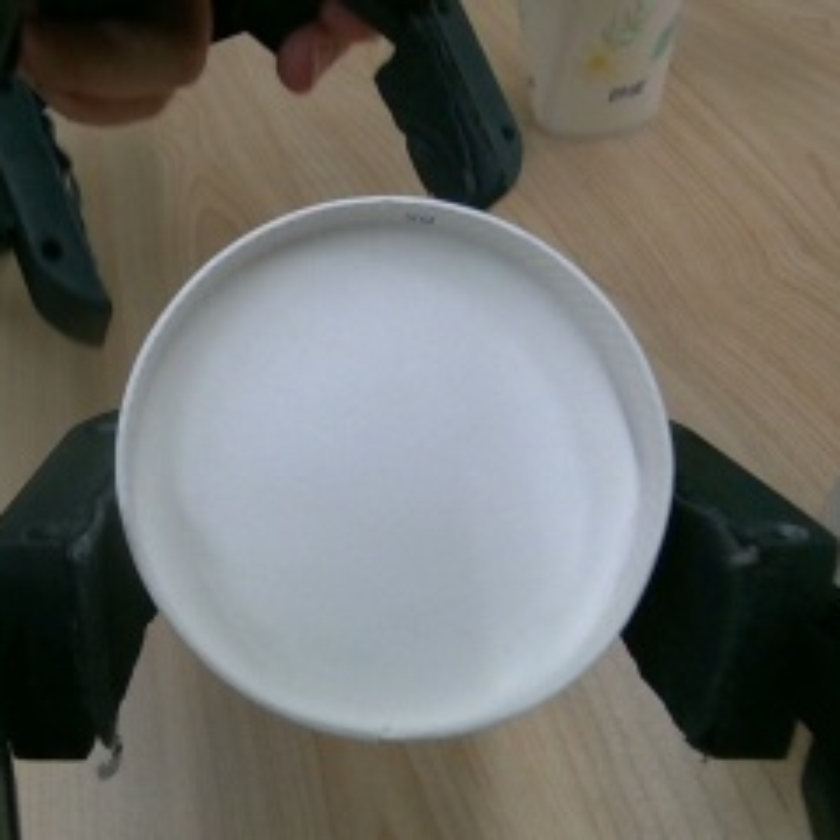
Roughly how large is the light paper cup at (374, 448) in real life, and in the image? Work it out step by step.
Real size ≈ 5.3 cm
Opposite edges: (199, 273), (590, 664)
Size in the image = √((590 - 199)² + (664 - 273)²) = 553 px
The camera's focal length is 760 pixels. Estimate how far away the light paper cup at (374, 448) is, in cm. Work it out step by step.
Distance = focal length × real size / size in the image = 760 × 5.3 / 553 = 7.3 cm
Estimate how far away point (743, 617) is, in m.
0.070
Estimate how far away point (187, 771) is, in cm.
20.1
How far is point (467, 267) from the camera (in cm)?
7.8
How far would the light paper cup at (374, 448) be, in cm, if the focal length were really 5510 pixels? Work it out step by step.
Distance = focal length × real size / size in the image = 5510 × 5.3 / 553 = 52.8 cm
